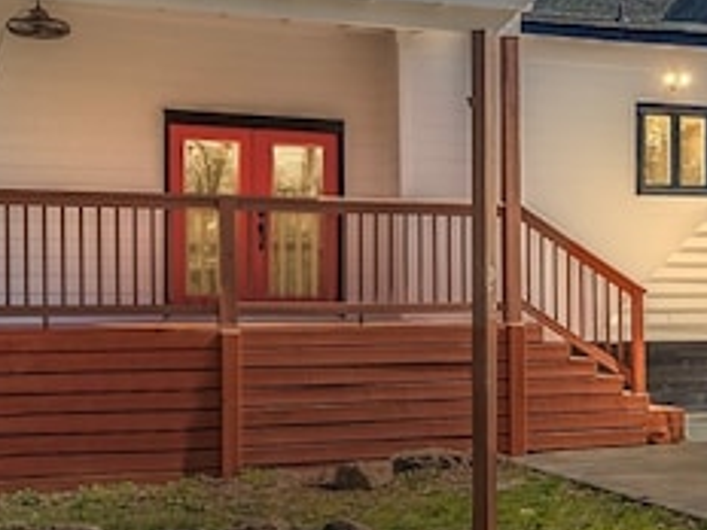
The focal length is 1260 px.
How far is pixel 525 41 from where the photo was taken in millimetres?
12456

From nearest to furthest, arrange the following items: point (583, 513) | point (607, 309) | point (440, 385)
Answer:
point (583, 513) → point (440, 385) → point (607, 309)

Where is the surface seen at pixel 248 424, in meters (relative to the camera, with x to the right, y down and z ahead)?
(-0.74, 1.17, 9.44)

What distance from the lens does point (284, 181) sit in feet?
40.2

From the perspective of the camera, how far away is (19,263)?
11164mm

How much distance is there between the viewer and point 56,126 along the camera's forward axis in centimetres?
1159

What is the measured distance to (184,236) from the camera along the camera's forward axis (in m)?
11.9

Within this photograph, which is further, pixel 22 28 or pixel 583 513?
pixel 22 28

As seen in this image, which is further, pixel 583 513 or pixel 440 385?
pixel 440 385

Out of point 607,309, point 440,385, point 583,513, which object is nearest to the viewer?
point 583,513

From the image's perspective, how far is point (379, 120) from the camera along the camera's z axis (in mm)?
12425

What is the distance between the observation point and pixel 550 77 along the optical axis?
41.3 ft

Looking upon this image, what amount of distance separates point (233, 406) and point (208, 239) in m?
2.95

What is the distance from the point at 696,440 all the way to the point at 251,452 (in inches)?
151

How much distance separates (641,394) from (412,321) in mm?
2145

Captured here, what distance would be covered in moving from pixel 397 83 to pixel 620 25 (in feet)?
7.85

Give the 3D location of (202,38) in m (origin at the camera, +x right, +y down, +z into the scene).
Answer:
(-1.32, -2.06, 11.96)

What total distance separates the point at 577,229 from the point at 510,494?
5049 millimetres

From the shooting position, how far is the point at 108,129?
11.7m

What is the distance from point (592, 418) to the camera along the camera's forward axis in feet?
33.5

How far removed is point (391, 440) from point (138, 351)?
1968 mm

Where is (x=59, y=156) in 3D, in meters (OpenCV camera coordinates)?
(-2.49, -0.93, 11.57)

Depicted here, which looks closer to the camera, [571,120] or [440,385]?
[440,385]
